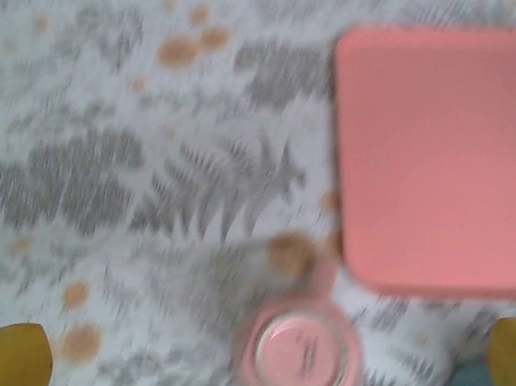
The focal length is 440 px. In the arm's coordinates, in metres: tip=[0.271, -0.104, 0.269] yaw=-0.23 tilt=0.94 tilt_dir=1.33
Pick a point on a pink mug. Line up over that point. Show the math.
Pink mug: at (298, 359)
Where the gripper would land: (266, 381)
Offset right in the image ≈ 0.017 m
Offset up in the image ≈ 0.010 m
Image right, in the arm's axes = (cos(yaw), sin(yaw)) = (cos(-0.23), sin(-0.23)) = (0.974, -0.228)
Image up, in the arm's axes = (-sin(yaw), cos(yaw)) = (0.228, 0.974)
Move = offset right · image right + offset up · image up = 0.017 · (0.974, -0.228) + 0.010 · (0.228, 0.974) = (0.019, 0.006) m
Target = tip + move = (0.271, -0.104) + (0.019, 0.006) = (0.290, -0.098) m
Distance to move = √(0.019² + 0.006²) = 0.01992 m
Already lined up (within 0.02 m)? 0.01992 < 0.02, so yes
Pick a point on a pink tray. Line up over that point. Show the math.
Pink tray: at (483, 156)
Where the gripper would land: (266, 381)
Offset right in the image ≈ 0.198 m
Offset up in the image ≈ 0.185 m
Image right, in the arm's axes = (cos(yaw), sin(yaw)) = (cos(-0.23), sin(-0.23)) = (0.974, -0.228)
Image up, in the arm's axes = (-sin(yaw), cos(yaw)) = (0.228, 0.974)
Move = offset right · image right + offset up · image up = 0.198 · (0.974, -0.228) + 0.185 · (0.228, 0.974) = (0.235, 0.135) m
Target = tip + move = (0.271, -0.104) + (0.235, 0.135) = (0.506, 0.031) m
Distance to move = √(0.235² + 0.135²) = 0.271 m
Already lined up (within 0.02 m)? 0.271 ≥ 0.02, so no
